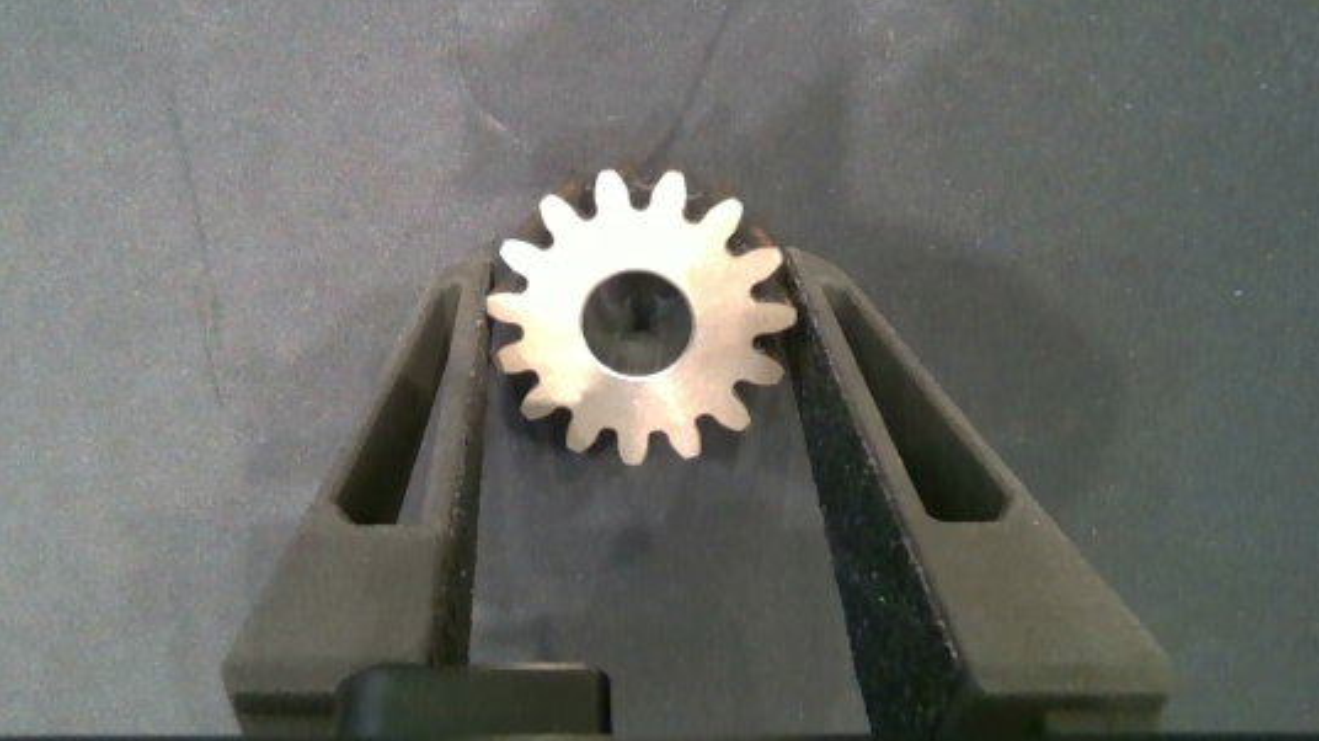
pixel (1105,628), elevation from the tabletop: 2.7 inches
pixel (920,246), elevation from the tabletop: 0.0 inches
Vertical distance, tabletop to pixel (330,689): 3.2 inches
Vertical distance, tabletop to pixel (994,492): 2.1 inches
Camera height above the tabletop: 5.0 inches
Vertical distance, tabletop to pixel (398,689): 3.3 inches
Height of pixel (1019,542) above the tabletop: 2.4 inches
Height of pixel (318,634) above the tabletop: 3.0 inches
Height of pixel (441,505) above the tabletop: 2.5 inches
